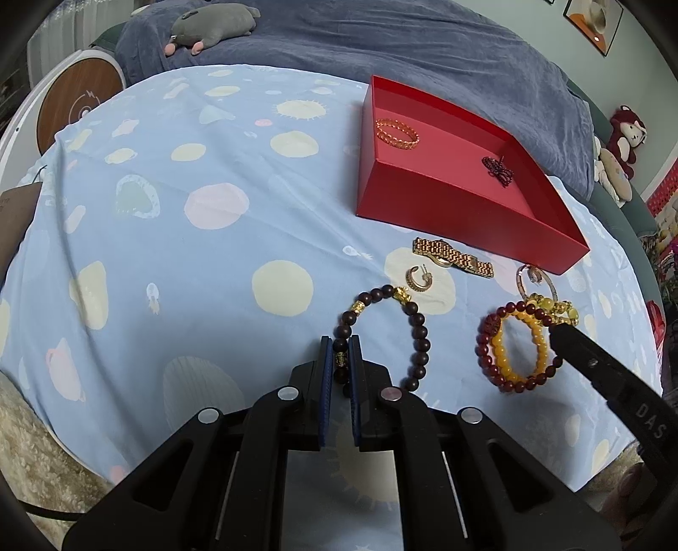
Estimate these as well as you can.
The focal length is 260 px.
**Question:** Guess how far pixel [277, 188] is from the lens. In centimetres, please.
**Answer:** 18.2

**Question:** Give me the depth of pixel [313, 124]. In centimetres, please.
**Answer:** 24.9

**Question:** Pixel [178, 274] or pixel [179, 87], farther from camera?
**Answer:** pixel [179, 87]

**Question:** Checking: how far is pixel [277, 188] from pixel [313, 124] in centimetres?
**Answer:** 12.1

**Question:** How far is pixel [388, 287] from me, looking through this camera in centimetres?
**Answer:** 15.3

